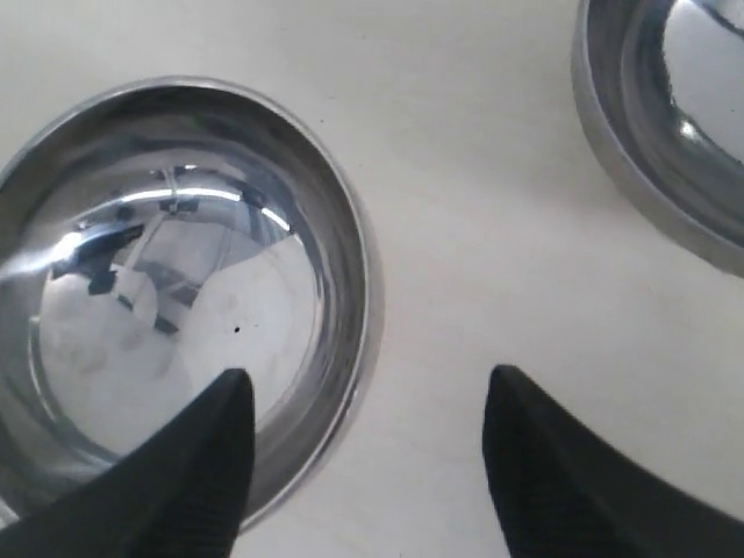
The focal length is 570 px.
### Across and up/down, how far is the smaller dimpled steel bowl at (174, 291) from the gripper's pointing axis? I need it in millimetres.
It's 77 millimetres left and 23 millimetres down in the gripper's frame.

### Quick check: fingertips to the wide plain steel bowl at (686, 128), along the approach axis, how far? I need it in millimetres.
Something like 105 millimetres.

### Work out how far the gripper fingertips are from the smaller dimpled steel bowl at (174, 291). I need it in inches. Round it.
approx 5 inches

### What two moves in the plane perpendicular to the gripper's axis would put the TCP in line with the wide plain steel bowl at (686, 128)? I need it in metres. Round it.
The alignment correction needed for the wide plain steel bowl at (686, 128) in the gripper's own frame is 0.11 metres right and 0.04 metres up.

